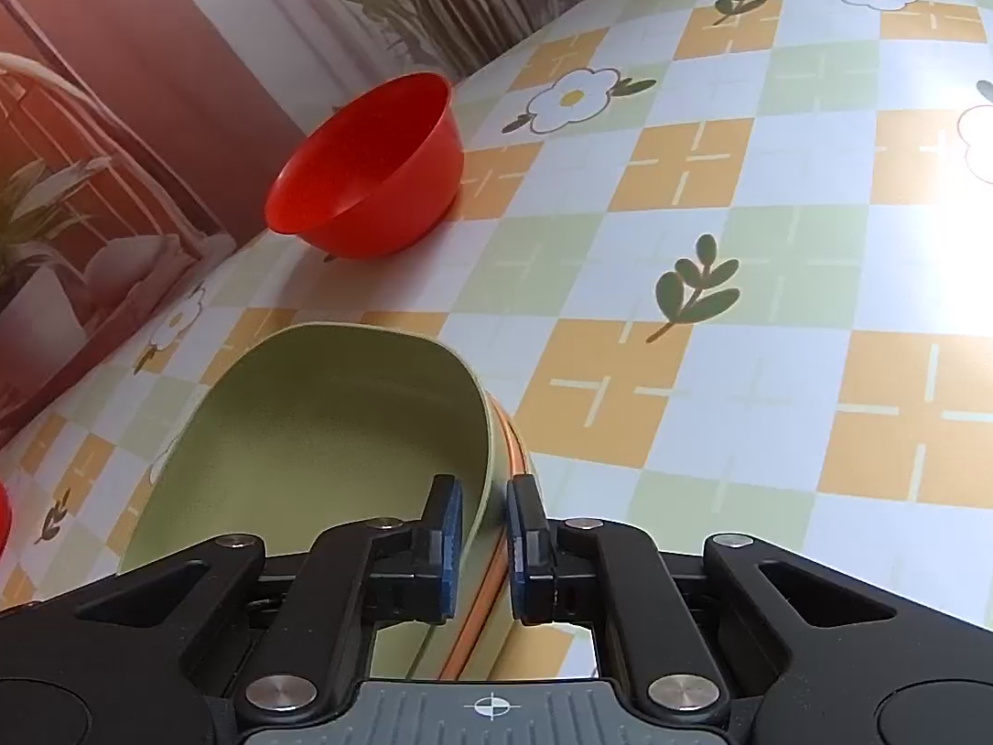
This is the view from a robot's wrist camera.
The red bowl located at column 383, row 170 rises 0.050 m from the table.
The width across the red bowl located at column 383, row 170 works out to 0.092 m.
